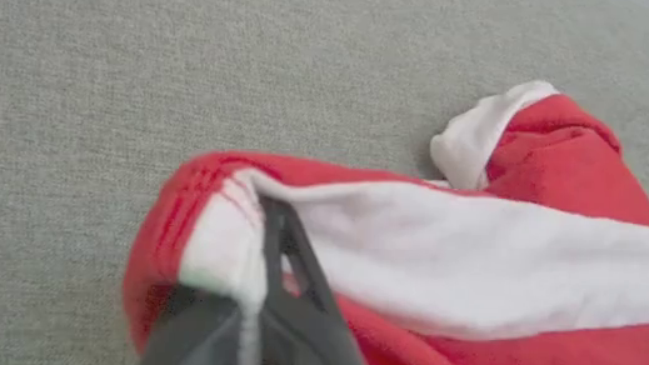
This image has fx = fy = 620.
The depth of the point at 528,234 is 17 centimetres.
The camera sees the point at 6,313 at a depth of 15 centimetres.
The camera is separated from the point at 274,5 by 27 centimetres.
For the point at 507,325 versus the point at 408,149, closer to the camera is the point at 507,325.
